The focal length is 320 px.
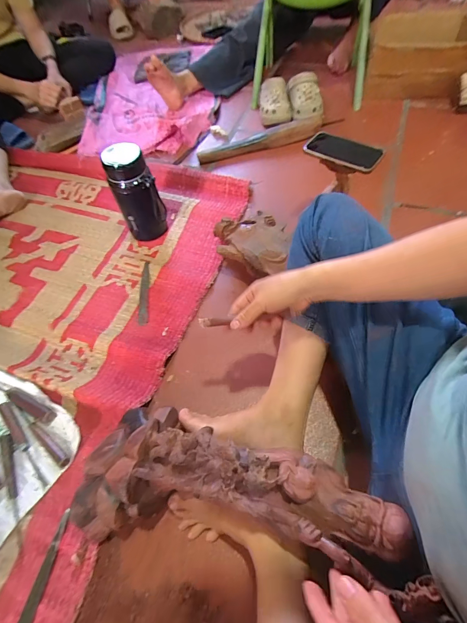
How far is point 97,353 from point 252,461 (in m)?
0.420

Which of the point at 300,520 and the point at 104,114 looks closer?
the point at 300,520

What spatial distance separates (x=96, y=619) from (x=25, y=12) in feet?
5.709

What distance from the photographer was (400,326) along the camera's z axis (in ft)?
1.348

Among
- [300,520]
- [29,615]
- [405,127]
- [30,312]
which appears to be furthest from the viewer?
[405,127]

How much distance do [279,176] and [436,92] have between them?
62.7 centimetres

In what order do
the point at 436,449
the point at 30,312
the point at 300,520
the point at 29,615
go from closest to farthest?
the point at 436,449, the point at 300,520, the point at 29,615, the point at 30,312

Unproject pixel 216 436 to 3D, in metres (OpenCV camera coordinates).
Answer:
(-0.025, 0.189, 0.477)

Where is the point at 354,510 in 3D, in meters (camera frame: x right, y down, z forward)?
(0.122, 0.200, 0.318)

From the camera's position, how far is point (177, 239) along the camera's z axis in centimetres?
81.1

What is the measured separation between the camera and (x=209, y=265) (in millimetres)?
749

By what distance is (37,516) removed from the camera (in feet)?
1.626

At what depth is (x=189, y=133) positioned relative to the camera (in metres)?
0.998

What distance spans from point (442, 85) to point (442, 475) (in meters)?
1.249

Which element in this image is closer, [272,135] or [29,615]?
[29,615]

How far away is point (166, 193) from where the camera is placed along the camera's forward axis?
89.3cm

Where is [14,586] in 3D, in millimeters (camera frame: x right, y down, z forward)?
(-312, 392, 450)

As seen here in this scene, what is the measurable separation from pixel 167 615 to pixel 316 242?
0.557m

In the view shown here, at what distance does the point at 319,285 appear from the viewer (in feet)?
1.313

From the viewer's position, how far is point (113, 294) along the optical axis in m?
0.723

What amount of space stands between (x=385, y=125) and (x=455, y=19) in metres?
0.375

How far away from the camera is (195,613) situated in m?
0.425

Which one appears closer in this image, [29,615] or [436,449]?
[436,449]
